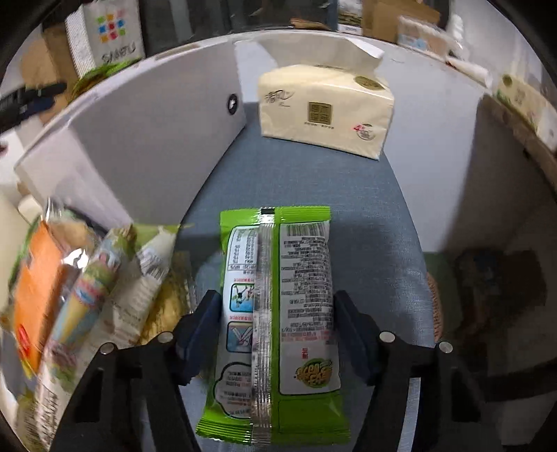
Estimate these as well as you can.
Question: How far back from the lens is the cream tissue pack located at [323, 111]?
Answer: ~6.7 inches

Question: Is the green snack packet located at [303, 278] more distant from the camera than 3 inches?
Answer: Yes

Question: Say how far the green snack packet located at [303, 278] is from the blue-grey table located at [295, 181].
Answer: ~4.0 inches

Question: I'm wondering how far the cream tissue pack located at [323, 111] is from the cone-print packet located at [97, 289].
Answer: ~8.4 inches

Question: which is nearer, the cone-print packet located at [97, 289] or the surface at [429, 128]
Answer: The cone-print packet located at [97, 289]

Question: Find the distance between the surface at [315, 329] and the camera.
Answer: ~3.9 inches

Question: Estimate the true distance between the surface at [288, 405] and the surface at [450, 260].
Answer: ~35.5 inches

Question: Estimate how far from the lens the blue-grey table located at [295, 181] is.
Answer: ~7.4 inches

